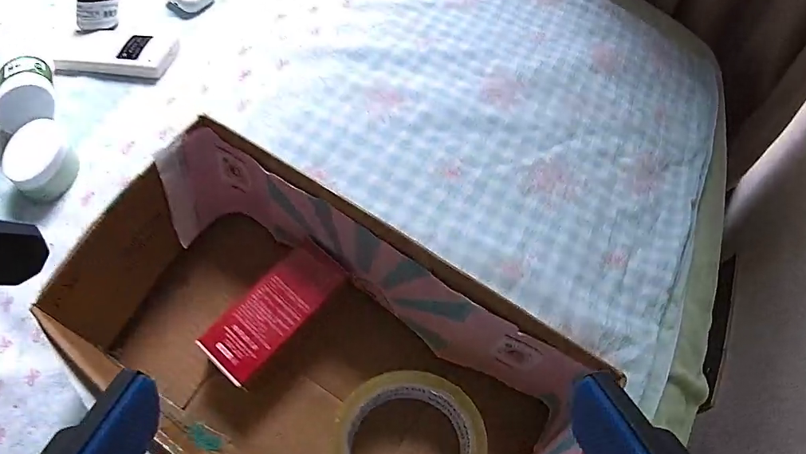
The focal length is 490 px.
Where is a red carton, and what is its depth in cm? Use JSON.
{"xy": [271, 314], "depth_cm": 30.8}
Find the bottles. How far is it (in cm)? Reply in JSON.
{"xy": [25, 88], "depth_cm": 38.0}
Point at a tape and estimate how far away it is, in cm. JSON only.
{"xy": [410, 444], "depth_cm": 30.8}
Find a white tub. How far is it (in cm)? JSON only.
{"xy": [40, 161], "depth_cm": 36.2}
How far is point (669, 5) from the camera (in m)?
0.595
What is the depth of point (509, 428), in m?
0.309
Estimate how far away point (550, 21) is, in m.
0.512
